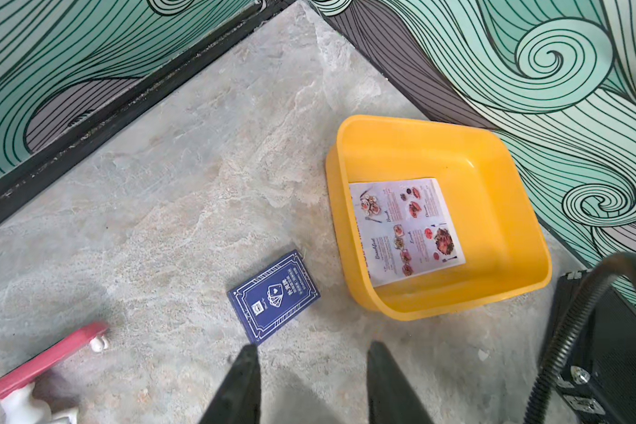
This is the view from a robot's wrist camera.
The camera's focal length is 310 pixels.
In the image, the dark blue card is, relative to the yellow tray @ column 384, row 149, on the left.
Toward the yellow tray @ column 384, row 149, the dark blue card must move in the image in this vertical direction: up.
